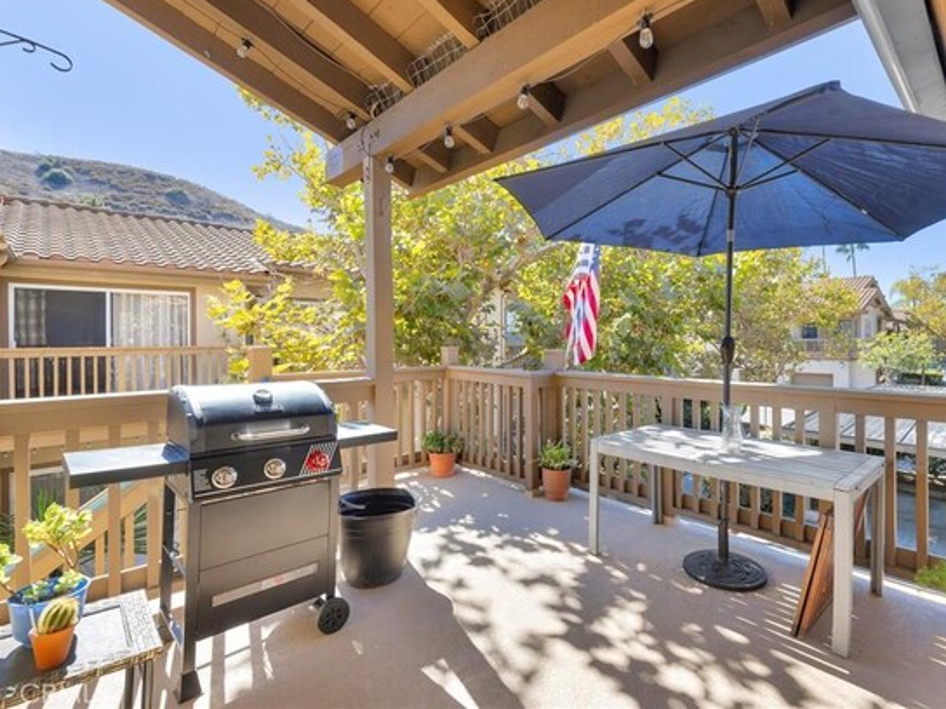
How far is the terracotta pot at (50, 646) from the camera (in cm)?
139.6
